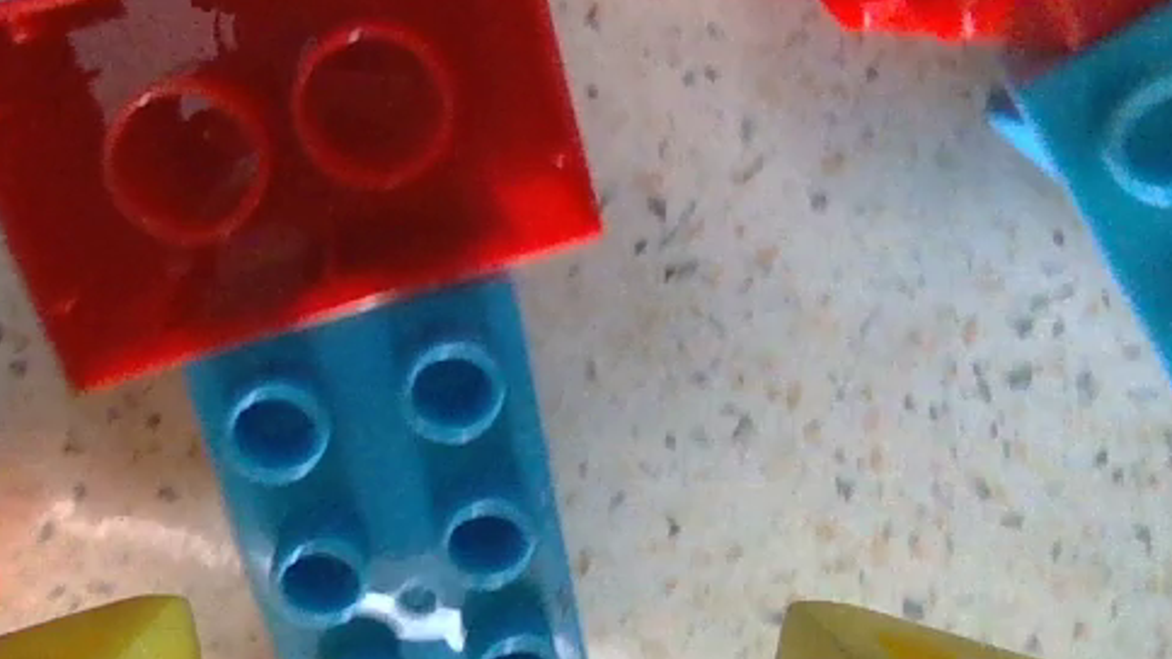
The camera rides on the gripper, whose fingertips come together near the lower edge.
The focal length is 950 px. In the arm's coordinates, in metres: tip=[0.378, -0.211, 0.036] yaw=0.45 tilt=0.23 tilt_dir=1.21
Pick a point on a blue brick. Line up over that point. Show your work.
Blue brick: pixel (378, 447)
Spot straight below the gripper: (484, 646)
Gap right in the picture ≈ -0.010 m
Gap up in the picture ≈ 0.021 m
Picture right, in the arm's axes = (cos(yaw), sin(yaw)) = (cos(0.45), sin(0.45)) = (0.900, 0.435)
Picture up, in the arm's axes = (-sin(yaw), cos(yaw)) = (-0.435, 0.900)
Move = gap right × picture right + gap up × picture up = -0.010 × (0.900, 0.435) + 0.021 × (-0.435, 0.900) = (-0.018, 0.015) m
New position = tip + move = (0.378, -0.211) + (-0.018, 0.015) = (0.360, -0.196) m
Distance to move = √((-0.018)² + 0.015²) = 0.023 m
Lined up before the move (within 0.02 m)? 0.023 ≥ 0.02, so no
